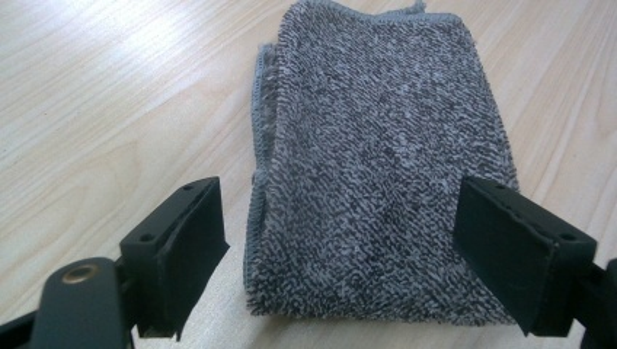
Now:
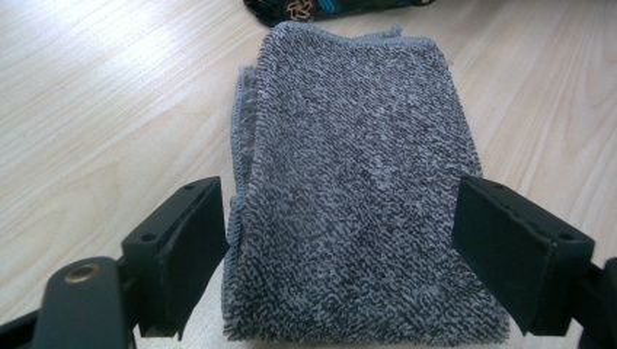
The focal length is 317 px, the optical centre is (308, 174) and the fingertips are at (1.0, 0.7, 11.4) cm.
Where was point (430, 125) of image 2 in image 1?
[456, 103]
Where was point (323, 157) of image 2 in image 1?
[347, 134]
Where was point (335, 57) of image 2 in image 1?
[357, 34]
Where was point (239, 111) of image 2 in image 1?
[259, 88]
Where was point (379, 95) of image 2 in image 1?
[402, 72]
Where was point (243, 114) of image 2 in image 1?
[264, 91]
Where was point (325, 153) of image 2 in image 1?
[348, 130]
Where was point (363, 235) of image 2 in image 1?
[388, 212]
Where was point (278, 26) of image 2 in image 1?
[299, 2]
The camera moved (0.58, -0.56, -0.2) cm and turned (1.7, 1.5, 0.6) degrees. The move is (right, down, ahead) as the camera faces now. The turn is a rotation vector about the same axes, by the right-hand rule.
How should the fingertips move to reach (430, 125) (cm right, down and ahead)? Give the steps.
Same point in image 1: (456, 103)
Lens distortion: small
With the camera's turn undone = (456, 103) rotated by (-1.7, -1.5, -0.6) degrees = (444, 112)
Shift in x = 444 - 430 = 14 px
Pixels from centre = 444 - 308 = 136 px
Depth = (focal length · move right - pixels from centre · move ahead) / shift = (317 · 0.58 - 136 · (-0.2)) / 14 = (183.86 - (-27.2)) / 14 = 211.06 / 14 = 15.1 cm
Right of the camera = (x - centre x) · depth / focal length = (430 - 308) · 15.1 / 317 = 5.8 cm
Down from the camera = (y - centre y) · depth / focal length = (125 - 174) · 15.1 / 317 = -2.3 cm
Offset = (right, down, depth) - fingertips = (5.8, -2.3, 15.1) - (1.0, 0.7, 11.4) = (4.8, -3.0, 3.7) cm
If I closed now, would that point be between the fingertips? no
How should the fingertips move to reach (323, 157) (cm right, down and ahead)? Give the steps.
Same point in image 1: (347, 134)
Lens distortion: small
With the camera's turn undone = (347, 134) rotated by (-1.7, -1.5, -0.6) degrees = (338, 143)
Shift in x = 338 - 323 = 15 px
Pixels from centre = 338 - 308 = 30 px
Depth = (focal length · move right - pixels from centre · move ahead) / shift = (317 · 0.58 - 30 · (-0.2)) / 15 = (183.86 - (-6)) / 15 = 189.86 / 15 = 12.7 cm
Right of the camera = (x - centre x) · depth / focal length = (323 - 308) · 12.7 / 317 = 0.6 cm
Down from the camera = (y - centre y) · depth / focal length = (157 - 174) · 12.7 / 317 = -0.7 cm
Offset = (right, down, depth) - fingertips = (0.6, -0.7, 12.7) - (1.0, 0.7, 11.4) = (-0.4, -1.4, 1.3) cm
If I closed now, would that point be between the fingertips? no
